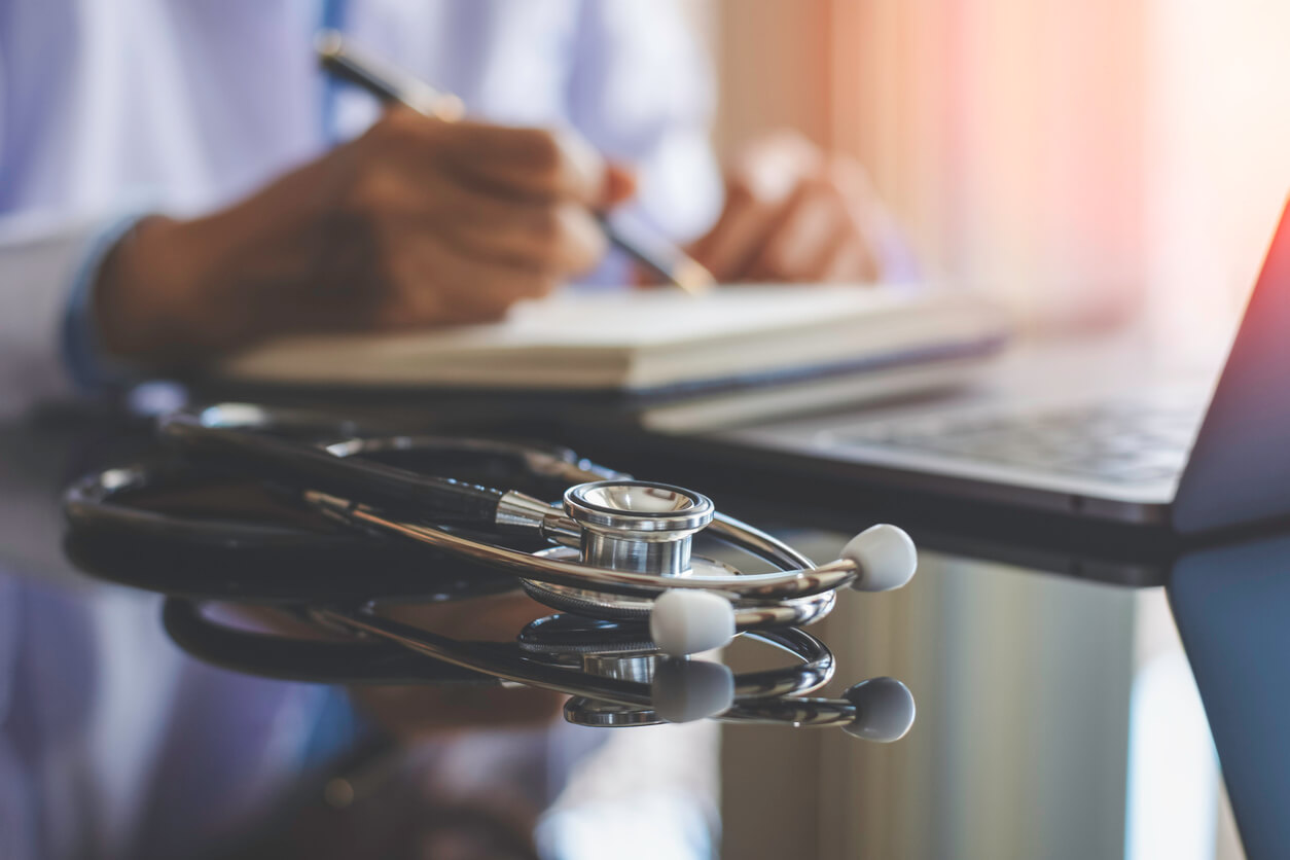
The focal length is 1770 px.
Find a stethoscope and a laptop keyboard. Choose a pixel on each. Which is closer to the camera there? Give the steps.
Stethoscope: pixel (486, 528), depth ≈ 49.5 cm
Laptop keyboard: pixel (1054, 438), depth ≈ 63.3 cm
Depths: 49.5 < 63.3
Closer to the camera: stethoscope
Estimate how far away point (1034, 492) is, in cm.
56.0
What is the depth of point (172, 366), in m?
0.92
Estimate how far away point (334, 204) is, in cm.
89.7
